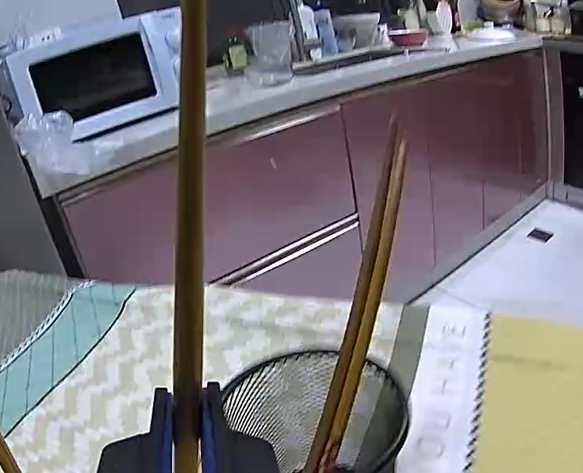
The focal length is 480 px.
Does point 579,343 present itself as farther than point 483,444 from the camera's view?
Yes

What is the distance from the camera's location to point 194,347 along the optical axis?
104mm

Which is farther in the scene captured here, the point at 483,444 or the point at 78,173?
the point at 78,173

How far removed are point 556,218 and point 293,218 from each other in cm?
150.7

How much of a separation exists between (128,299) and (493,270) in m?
1.574

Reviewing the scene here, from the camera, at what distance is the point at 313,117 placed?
113.9cm

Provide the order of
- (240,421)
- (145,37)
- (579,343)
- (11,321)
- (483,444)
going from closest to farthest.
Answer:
1. (240,421)
2. (483,444)
3. (579,343)
4. (11,321)
5. (145,37)

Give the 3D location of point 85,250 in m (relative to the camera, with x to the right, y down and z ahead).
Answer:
(-0.399, 0.024, 0.869)

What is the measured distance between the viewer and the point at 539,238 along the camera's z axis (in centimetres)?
187.0

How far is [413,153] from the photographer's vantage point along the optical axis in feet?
4.638

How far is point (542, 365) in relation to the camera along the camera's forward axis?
1.031 ft

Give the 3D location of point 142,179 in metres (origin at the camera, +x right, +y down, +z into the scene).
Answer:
(-0.290, -0.116, 0.910)

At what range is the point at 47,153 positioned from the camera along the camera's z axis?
0.777 meters

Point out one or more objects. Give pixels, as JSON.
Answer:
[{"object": "mesh cup", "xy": [371, 407]}]

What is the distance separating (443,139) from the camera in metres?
1.505

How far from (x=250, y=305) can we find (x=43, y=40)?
1.182 meters

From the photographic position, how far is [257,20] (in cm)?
172.1

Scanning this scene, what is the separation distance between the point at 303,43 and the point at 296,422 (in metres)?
1.621
